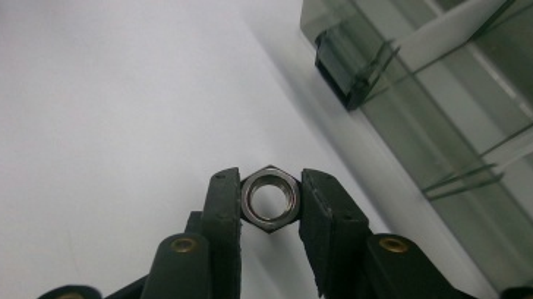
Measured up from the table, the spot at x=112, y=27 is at 0.0 inches.
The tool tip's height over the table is 0.9 inches.
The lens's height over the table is 5.2 inches.
